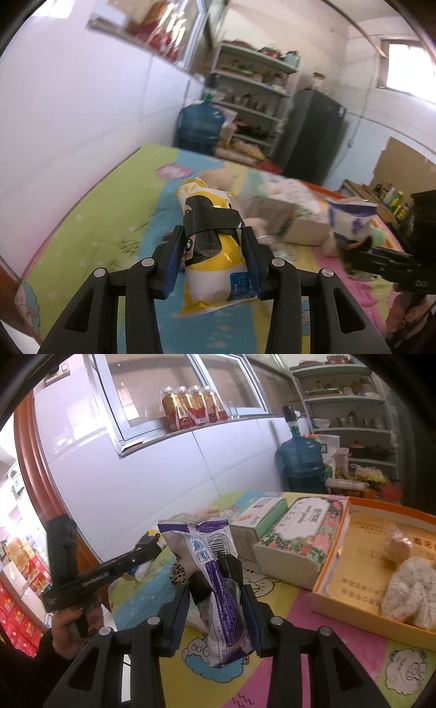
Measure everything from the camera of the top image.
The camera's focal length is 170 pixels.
[INFO] the yellow packet at pixel (215,261) z distance from camera: 0.3 ft.
[INFO] the spot at (213,282) z distance from camera: 0.3 ft.
[INFO] the spot at (353,150) z distance from camera: 5.1 ft.
[INFO] the spot at (214,54) z distance from camera: 5.4 ft.
[INFO] the spot at (200,73) z distance from camera: 5.4 ft.
[INFO] the spot at (131,263) z distance from camera: 0.5 ft.
[INFO] the spot at (281,167) distance to camera: 6.8 ft.
[INFO] depth at the spot at (310,169): 6.5 ft.
